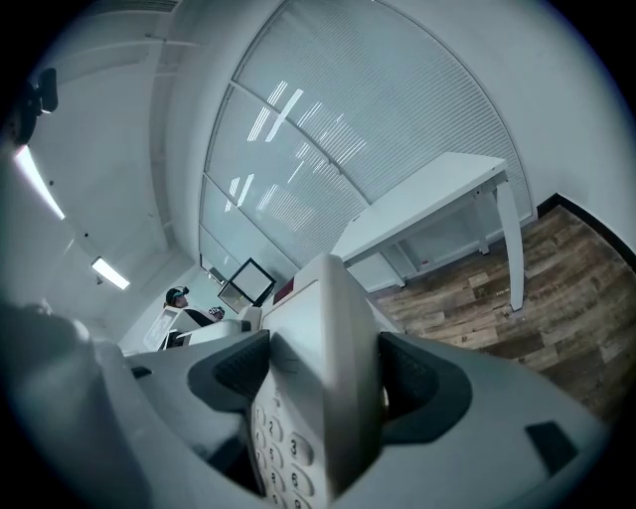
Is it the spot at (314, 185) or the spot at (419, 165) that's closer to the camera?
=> The spot at (419, 165)
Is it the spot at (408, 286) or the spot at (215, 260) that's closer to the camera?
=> The spot at (408, 286)
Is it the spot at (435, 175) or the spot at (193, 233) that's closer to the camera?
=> The spot at (435, 175)
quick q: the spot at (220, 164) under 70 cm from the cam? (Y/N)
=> N
